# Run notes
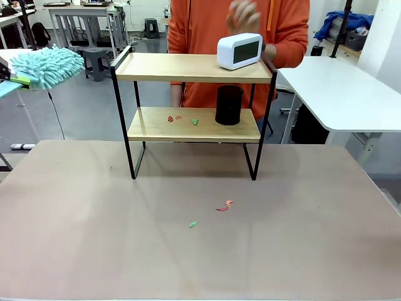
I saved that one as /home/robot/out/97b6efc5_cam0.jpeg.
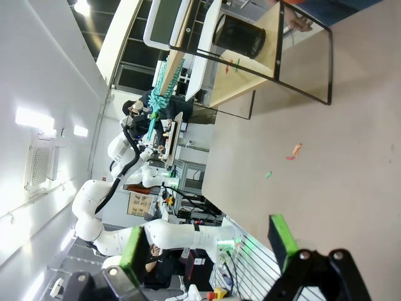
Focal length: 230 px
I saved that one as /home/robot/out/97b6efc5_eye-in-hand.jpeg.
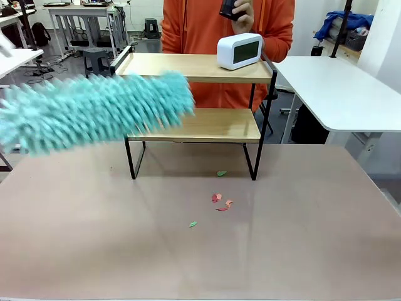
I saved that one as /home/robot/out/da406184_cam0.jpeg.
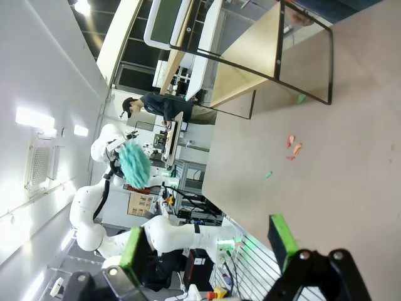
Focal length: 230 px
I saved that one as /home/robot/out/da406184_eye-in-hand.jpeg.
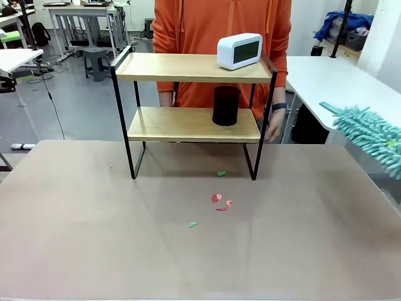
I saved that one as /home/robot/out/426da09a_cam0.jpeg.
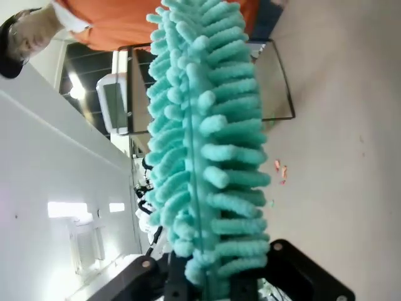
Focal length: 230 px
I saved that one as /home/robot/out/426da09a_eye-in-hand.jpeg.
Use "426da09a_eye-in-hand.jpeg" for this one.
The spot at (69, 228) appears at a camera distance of 2430 mm.
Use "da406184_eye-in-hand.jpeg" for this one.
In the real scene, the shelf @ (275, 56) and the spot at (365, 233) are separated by 363 mm, point to point.
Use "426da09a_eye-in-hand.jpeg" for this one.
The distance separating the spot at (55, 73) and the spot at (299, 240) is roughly 5421 mm.
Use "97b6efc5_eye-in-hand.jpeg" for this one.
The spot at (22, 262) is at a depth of 2036 mm.
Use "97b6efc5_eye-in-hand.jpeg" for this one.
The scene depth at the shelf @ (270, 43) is 415 mm.
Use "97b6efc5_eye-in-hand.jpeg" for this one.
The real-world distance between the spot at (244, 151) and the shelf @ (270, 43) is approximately 454 mm.
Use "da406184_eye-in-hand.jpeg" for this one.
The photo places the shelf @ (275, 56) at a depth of 393 mm.
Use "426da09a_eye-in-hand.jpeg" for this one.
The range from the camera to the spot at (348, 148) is 289 mm.
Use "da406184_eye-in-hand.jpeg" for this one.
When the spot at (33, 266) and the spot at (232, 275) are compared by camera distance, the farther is the spot at (33, 266).
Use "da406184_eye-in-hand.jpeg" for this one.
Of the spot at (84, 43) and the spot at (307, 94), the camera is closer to the spot at (307, 94).
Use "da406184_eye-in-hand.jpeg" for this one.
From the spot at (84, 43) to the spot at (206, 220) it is 3211 mm.
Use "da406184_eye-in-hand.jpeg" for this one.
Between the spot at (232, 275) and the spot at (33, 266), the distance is 3138 mm.
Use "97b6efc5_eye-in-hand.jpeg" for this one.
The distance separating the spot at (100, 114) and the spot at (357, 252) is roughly 5547 mm.
